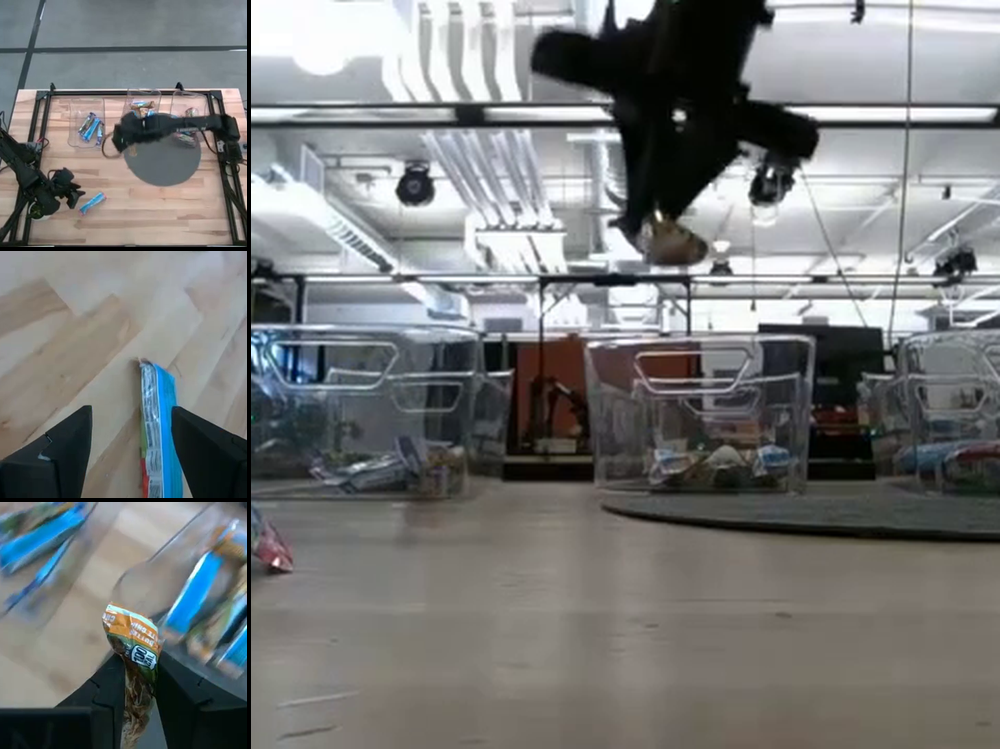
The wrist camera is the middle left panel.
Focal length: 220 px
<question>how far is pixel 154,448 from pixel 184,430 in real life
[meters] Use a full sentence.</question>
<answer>As the crow flies, pixel 184,430 to pixel 154,448 is 0.078 meters.</answer>
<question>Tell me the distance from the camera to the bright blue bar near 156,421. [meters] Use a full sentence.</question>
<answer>The range from the camera to the bright blue bar near 156,421 is 0.167 meters.</answer>
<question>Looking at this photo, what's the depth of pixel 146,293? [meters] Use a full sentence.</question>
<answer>The camera sees pixel 146,293 at a depth of 0.228 meters.</answer>
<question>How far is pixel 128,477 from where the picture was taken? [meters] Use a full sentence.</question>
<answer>Along the camera's viewing axis, pixel 128,477 is 0.168 meters out.</answer>
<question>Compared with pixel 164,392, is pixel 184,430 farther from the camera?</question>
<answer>No.</answer>
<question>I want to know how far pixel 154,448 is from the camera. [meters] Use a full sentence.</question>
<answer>Along the camera's viewing axis, pixel 154,448 is 0.162 meters out.</answer>
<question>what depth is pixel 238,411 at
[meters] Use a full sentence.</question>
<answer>The z-distance from the camera to pixel 238,411 is 0.260 meters.</answer>
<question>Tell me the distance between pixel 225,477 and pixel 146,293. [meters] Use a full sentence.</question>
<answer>From pixel 225,477 to pixel 146,293 it is 0.197 meters.</answer>
